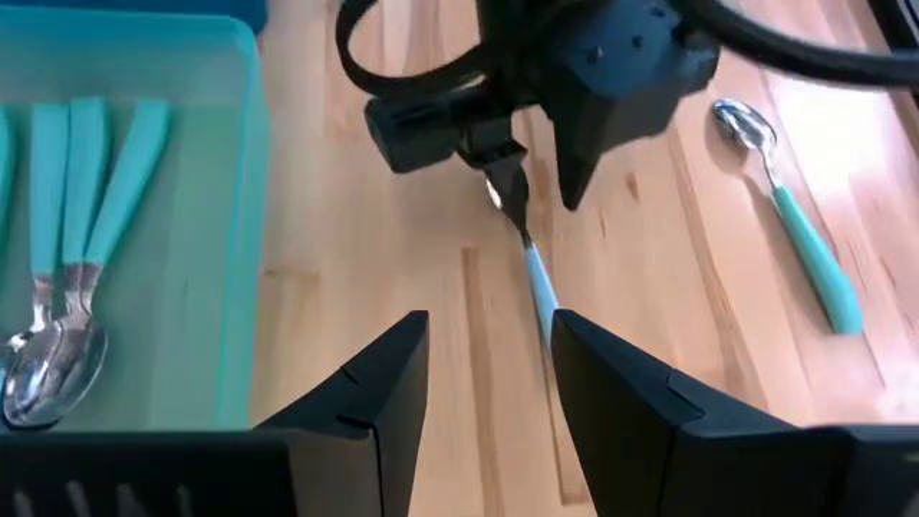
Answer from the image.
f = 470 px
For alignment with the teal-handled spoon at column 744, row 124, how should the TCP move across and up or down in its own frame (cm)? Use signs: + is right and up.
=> +20.8, +2.8
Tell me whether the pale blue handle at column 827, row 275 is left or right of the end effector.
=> right
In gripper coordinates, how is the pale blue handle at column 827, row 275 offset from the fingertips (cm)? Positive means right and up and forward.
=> +24.1, -6.5, +19.6
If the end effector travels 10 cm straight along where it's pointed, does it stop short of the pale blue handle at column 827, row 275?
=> Yes
